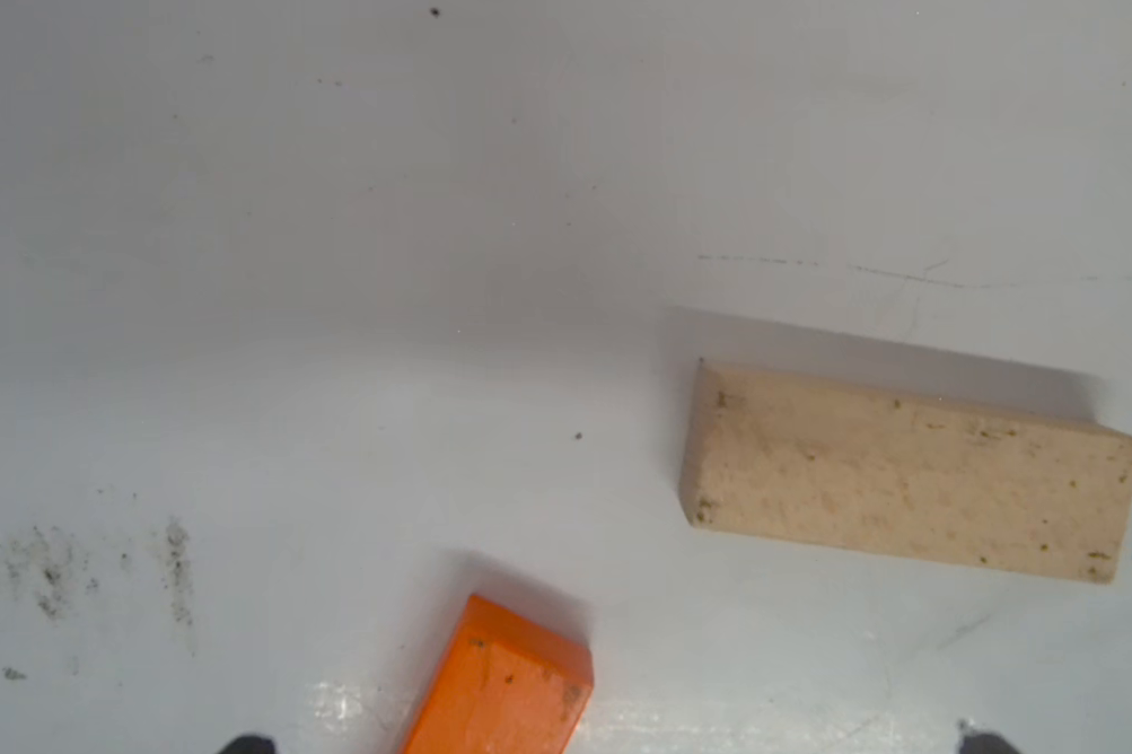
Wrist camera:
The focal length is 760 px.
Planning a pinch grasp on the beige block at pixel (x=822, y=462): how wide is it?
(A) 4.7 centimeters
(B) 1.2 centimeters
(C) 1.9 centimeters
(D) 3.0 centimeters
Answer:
D
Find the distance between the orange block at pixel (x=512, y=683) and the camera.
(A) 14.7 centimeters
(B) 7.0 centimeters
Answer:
A
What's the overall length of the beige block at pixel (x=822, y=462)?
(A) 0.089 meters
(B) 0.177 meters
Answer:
A
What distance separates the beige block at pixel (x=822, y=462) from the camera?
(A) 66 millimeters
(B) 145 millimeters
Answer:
B
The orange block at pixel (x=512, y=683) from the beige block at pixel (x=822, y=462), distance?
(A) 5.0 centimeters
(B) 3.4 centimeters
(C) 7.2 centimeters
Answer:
C
